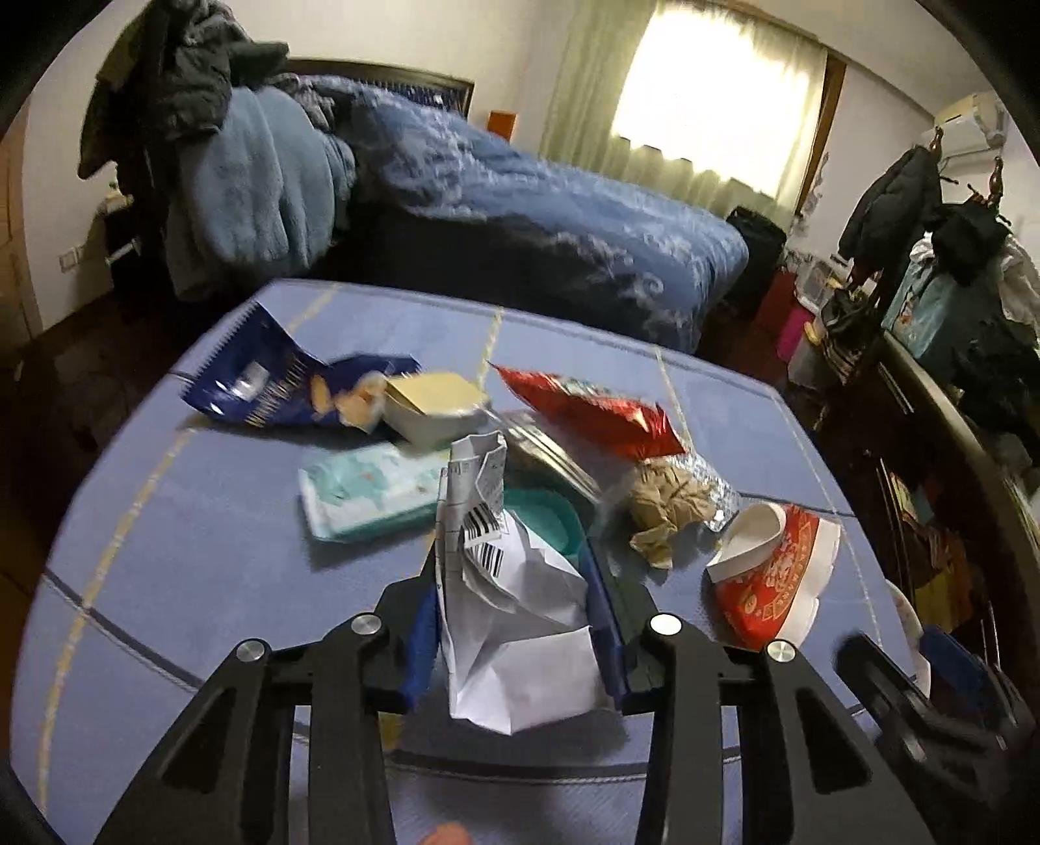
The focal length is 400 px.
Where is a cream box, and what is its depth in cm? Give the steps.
Position in the image: (436, 403)
Edges: (383, 411), (487, 411)
Size in pixels = 487 - 383 = 104 px
Real size: about 5.4 cm
Distance from the camera = focal length * real size / size in pixels = 400 * 5.4 / 104 = 20.8 cm
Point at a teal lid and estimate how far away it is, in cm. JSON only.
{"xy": [546, 520], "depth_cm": 18.2}
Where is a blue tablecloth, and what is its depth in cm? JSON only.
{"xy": [195, 520], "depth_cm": 14.4}
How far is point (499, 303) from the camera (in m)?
0.571
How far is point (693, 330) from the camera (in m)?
0.510
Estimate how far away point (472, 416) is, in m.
0.203
